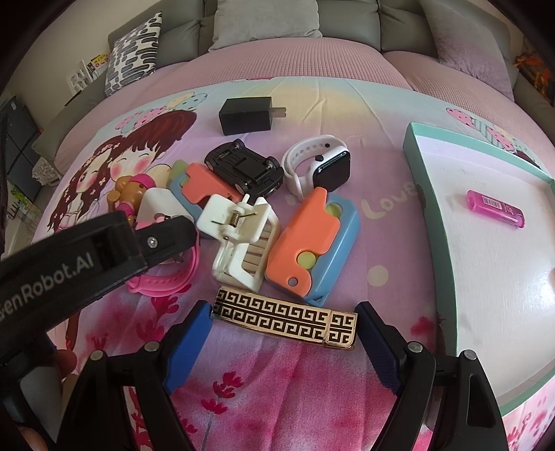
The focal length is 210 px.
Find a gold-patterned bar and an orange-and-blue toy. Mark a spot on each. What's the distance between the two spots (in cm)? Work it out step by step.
Gold-patterned bar: at (328, 328), depth ≈ 10.1 cm
Orange-and-blue toy: at (307, 259), depth ≈ 11.8 cm
Difference across the image ≈ 3.6 cm
Depth difference = 11.8 − 10.1 = 1.7 cm
Straight-line distance = √(difference across the image² + depth difference²) = √(3.6² + 1.7²) = 4.0 cm
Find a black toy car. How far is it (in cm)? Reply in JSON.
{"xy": [255, 176], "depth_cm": 14.0}
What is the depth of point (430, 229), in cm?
11.8
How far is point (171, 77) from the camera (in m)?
0.412
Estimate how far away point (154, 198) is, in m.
0.130
